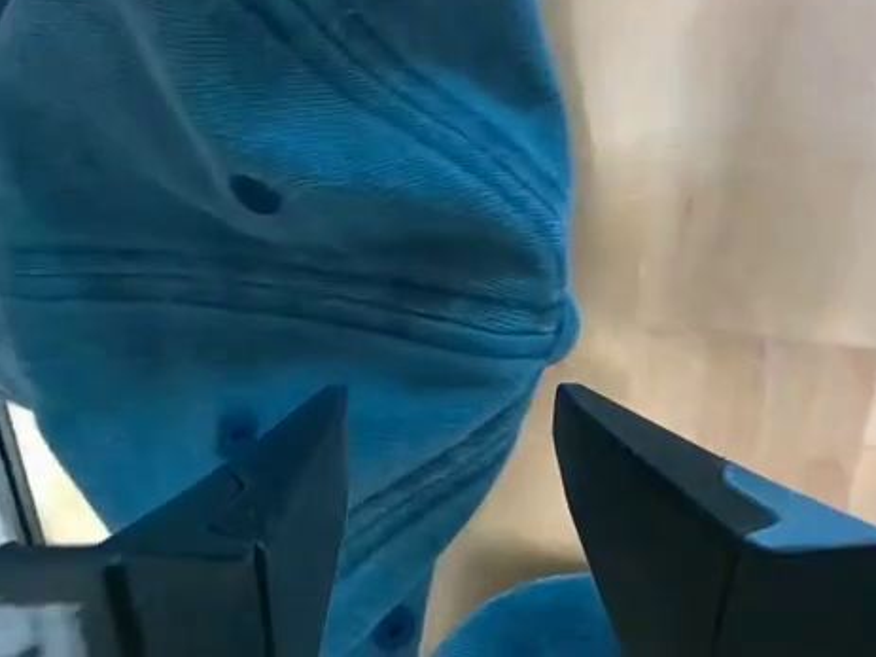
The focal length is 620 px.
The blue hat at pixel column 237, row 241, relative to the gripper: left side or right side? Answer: left
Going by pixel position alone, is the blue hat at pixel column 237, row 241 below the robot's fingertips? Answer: no
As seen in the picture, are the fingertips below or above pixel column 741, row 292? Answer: below
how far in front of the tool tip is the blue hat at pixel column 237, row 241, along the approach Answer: 2.6 centimeters
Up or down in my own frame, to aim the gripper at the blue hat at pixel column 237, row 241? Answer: up
